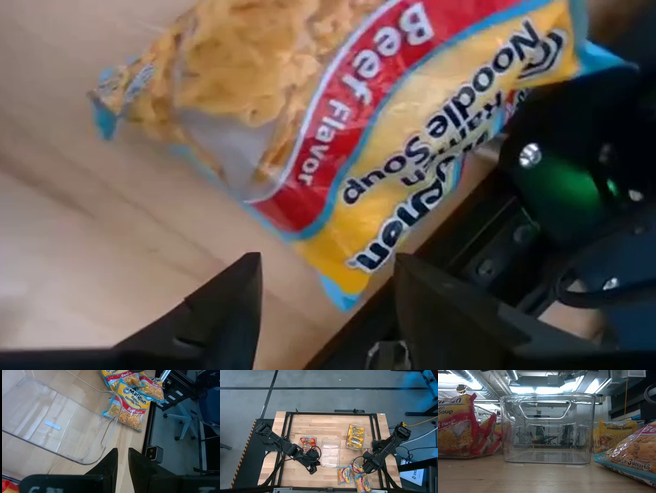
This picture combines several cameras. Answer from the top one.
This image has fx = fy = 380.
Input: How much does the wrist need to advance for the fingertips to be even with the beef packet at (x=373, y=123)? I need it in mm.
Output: 8 mm ahead.
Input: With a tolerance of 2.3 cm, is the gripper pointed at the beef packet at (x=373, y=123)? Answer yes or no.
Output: No
